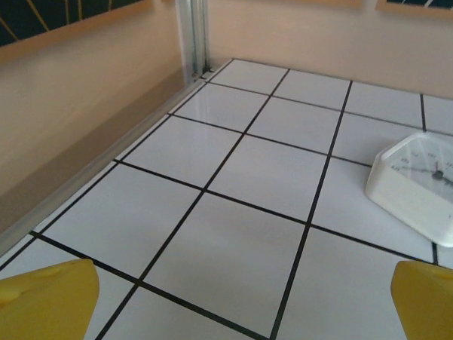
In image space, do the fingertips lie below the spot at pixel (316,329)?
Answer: No.
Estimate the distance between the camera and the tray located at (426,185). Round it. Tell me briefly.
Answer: About 24 centimeters.
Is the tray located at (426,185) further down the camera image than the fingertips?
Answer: No.
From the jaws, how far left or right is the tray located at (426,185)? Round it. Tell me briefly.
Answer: Estimate: 15 centimeters to the right.
